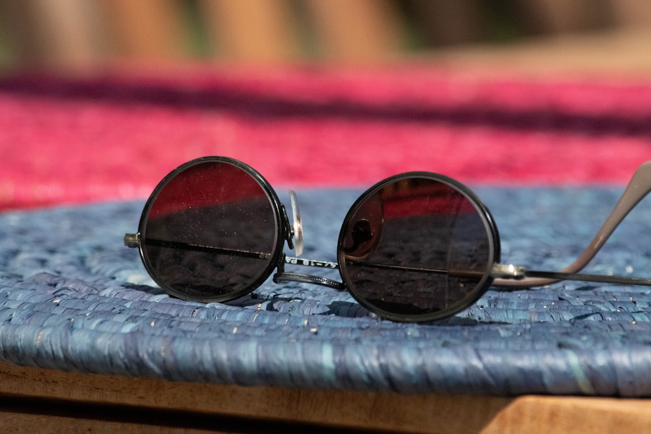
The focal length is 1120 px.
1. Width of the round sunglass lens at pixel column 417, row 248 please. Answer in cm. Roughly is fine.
5 centimetres
